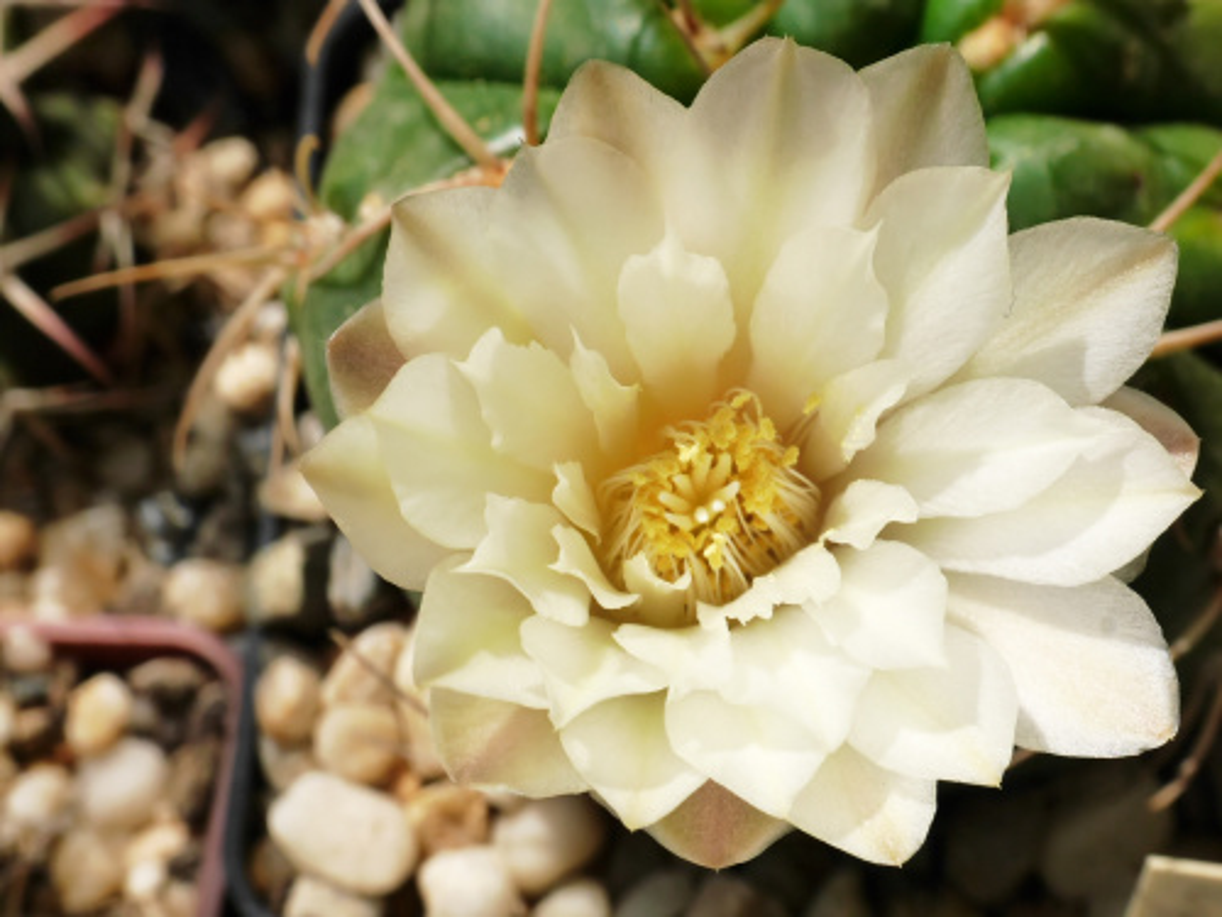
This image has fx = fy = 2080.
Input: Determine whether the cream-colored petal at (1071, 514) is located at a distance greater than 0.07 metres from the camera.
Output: yes
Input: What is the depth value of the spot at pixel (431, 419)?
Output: 0.126 metres
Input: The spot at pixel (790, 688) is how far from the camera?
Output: 0.125 metres
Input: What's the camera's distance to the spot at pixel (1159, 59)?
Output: 0.141 metres
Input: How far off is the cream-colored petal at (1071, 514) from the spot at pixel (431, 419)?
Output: 0.039 metres
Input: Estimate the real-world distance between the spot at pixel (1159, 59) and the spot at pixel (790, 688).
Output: 0.051 metres
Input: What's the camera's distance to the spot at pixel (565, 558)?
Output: 0.128 metres
